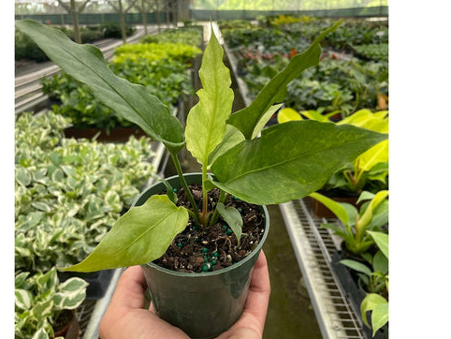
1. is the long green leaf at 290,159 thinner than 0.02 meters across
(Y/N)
N.
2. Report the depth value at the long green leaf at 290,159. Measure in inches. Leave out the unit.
11.5
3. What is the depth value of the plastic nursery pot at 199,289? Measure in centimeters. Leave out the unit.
31.9
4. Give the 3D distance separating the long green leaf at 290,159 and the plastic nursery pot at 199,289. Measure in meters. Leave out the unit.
0.124
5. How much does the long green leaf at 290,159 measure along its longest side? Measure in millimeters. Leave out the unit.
126
